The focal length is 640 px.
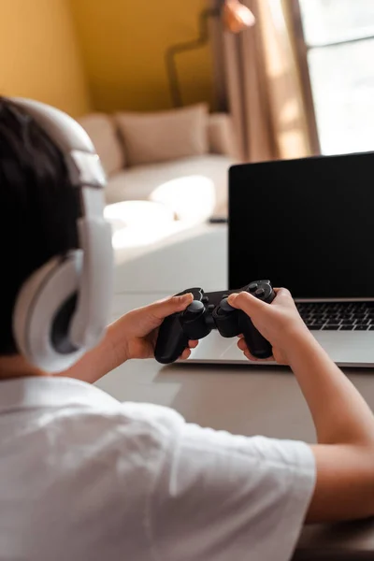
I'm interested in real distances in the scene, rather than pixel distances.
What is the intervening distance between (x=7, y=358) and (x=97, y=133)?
3707 millimetres

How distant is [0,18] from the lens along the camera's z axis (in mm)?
3914

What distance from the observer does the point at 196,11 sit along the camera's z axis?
4344mm

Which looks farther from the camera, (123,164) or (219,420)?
(123,164)

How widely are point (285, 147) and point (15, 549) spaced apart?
12.9 ft

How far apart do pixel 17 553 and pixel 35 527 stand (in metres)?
0.02

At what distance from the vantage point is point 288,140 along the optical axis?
420cm

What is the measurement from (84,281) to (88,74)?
4.61 metres

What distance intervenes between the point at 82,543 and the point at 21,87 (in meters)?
4.00

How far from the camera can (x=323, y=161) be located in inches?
45.1

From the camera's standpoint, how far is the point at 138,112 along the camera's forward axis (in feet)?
15.6

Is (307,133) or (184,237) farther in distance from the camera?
(307,133)

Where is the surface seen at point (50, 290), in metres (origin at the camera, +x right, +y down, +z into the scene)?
(-0.10, 0.01, 0.48)

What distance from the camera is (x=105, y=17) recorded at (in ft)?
15.1

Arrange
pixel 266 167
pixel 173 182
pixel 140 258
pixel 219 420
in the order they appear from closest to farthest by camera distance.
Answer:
pixel 219 420 → pixel 266 167 → pixel 140 258 → pixel 173 182

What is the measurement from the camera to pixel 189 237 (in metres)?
1.79

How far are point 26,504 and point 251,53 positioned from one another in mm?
4042

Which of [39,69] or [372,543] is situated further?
[39,69]

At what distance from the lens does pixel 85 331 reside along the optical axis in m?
0.52

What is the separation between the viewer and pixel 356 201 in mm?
1101

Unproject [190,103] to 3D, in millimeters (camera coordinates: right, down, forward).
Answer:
(23, -1272, 4629)

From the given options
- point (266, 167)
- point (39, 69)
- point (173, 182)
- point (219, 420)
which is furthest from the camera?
point (39, 69)

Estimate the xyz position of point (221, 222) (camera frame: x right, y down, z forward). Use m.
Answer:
(0.10, -0.17, 1.89)
